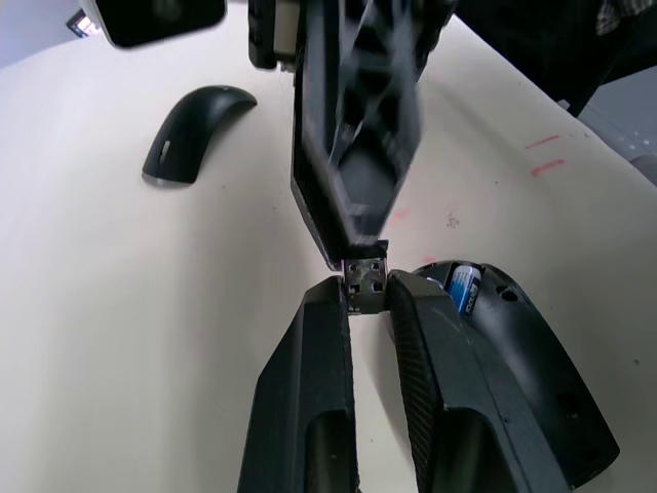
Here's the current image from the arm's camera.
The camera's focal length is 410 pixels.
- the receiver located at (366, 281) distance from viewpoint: 9.9cm
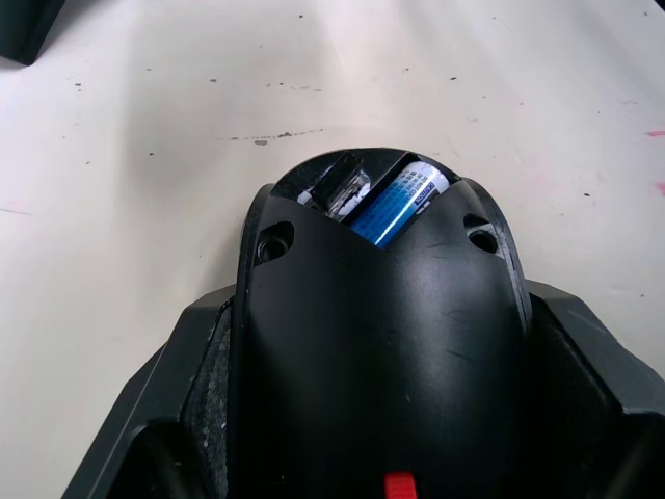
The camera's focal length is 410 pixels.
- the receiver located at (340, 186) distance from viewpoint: 9.7cm
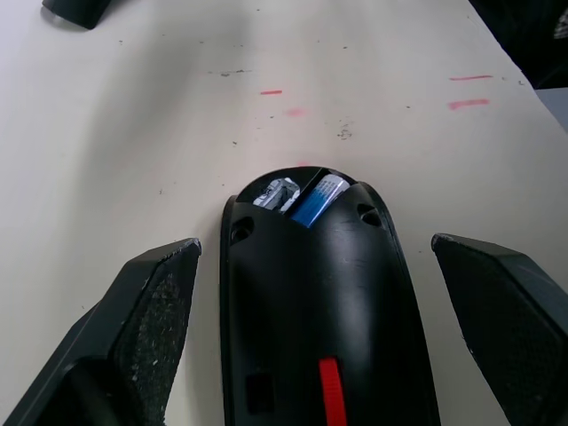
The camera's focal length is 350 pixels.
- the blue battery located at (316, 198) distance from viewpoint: 12.4cm
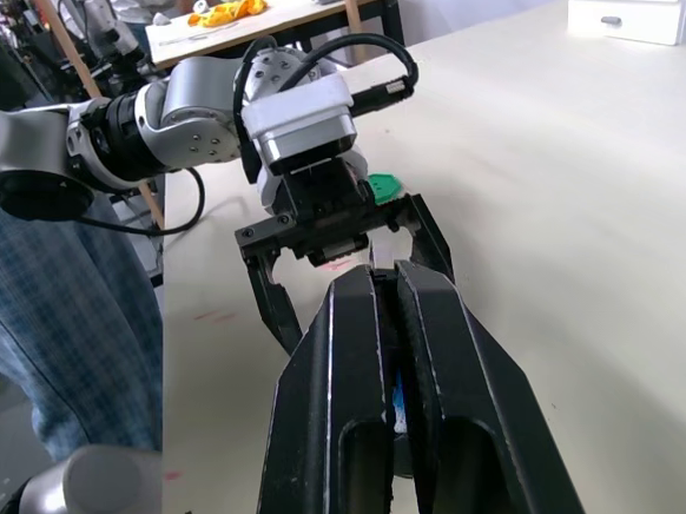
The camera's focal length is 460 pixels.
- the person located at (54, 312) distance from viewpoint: 62.8cm
